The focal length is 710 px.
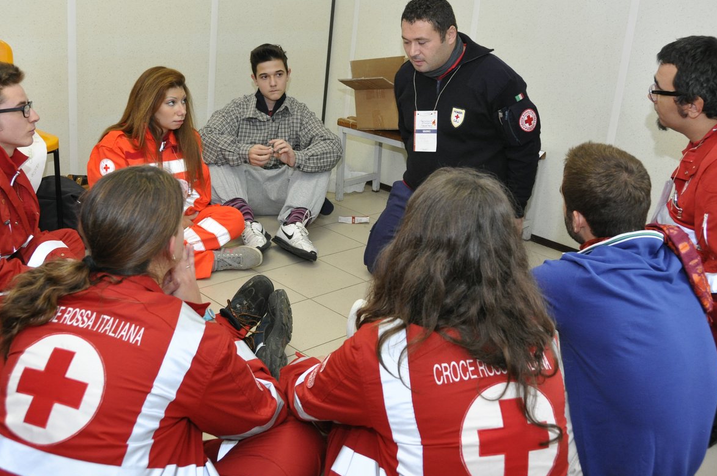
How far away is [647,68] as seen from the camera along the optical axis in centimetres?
403

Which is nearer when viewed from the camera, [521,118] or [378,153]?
[521,118]

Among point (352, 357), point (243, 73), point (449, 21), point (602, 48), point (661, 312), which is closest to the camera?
point (352, 357)

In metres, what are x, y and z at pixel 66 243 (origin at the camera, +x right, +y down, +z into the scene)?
(-1.26, 0.02, 3.05)

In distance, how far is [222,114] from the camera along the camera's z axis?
4.38 metres

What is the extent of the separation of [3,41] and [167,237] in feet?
9.66

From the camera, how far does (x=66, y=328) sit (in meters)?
1.47

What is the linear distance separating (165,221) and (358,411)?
626 mm

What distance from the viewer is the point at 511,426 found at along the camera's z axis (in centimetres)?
150

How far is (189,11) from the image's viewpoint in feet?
15.4

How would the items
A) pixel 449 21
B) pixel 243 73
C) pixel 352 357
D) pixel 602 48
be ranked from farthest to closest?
pixel 243 73, pixel 602 48, pixel 449 21, pixel 352 357

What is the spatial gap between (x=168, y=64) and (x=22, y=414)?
12.0ft

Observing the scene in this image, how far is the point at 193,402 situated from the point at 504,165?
2554 millimetres

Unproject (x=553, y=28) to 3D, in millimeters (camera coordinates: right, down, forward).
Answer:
(1210, -1298, 4366)

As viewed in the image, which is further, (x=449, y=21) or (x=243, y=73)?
(x=243, y=73)

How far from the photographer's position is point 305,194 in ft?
14.3

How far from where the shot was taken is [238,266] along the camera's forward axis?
381 cm

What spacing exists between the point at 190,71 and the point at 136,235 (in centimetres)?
349

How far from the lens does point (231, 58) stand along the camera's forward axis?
4.99 m

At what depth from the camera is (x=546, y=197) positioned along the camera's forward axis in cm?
461

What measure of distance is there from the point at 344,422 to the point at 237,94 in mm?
3772

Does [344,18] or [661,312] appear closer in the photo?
[661,312]

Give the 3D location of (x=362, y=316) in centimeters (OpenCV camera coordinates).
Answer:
(1, 19, 172)
